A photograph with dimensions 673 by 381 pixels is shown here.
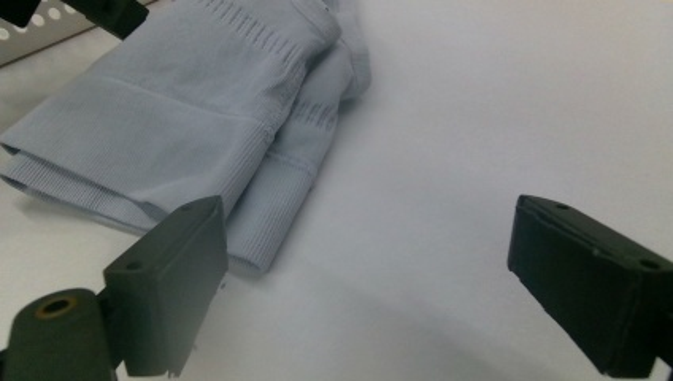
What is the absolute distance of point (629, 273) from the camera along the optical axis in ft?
0.205

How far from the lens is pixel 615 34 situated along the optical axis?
260mm

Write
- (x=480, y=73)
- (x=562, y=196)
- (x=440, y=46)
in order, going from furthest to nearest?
(x=440, y=46) → (x=480, y=73) → (x=562, y=196)

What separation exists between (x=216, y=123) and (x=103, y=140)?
5.8cm

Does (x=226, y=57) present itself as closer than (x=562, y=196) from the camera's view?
No

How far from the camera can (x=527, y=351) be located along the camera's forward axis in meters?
0.126

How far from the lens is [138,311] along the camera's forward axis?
62 mm

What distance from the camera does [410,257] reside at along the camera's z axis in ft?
0.506

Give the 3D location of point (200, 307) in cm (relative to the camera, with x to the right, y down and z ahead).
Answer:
(-3.2, 2.7, 8.0)

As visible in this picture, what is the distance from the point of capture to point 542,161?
0.606 feet

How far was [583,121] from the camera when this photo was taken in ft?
0.662

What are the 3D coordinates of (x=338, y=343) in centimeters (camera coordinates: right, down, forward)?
(0.1, 6.0, 13.3)

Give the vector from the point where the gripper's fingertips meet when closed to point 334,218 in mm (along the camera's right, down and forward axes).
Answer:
(-10, 7, 59)

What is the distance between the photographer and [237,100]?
7.24 inches

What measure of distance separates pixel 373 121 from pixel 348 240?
87mm

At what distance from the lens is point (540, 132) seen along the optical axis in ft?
0.650

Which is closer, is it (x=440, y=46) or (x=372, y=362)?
(x=372, y=362)

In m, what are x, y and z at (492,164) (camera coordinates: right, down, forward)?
(0.085, -0.014, 0.186)

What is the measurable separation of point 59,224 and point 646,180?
0.304 m

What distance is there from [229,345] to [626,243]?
0.131 meters

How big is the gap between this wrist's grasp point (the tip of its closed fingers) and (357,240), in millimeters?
53

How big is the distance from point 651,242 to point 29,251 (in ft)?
0.962

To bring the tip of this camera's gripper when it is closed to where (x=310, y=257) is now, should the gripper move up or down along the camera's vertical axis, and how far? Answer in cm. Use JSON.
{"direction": "down", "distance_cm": 2.5}

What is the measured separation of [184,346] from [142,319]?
0.015 meters

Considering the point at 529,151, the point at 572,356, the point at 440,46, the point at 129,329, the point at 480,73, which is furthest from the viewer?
the point at 440,46

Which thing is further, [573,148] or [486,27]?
[486,27]

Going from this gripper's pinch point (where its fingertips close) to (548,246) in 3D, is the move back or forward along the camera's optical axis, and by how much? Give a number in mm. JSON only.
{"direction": "back", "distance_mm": 31}
